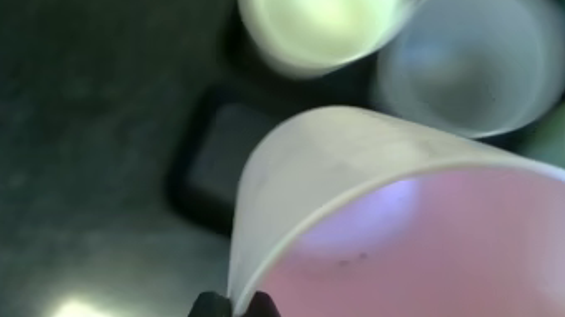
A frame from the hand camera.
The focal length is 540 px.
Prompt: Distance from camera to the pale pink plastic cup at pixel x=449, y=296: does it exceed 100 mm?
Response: yes

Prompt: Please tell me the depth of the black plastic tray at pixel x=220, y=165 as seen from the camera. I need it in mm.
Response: 338 mm

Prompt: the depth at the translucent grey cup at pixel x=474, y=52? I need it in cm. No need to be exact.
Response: 27 cm

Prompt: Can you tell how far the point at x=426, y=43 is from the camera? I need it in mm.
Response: 268 mm

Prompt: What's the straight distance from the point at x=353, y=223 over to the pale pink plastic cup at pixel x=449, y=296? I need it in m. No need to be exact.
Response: 0.03 m

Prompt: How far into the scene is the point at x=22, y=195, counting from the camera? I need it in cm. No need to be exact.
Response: 33 cm

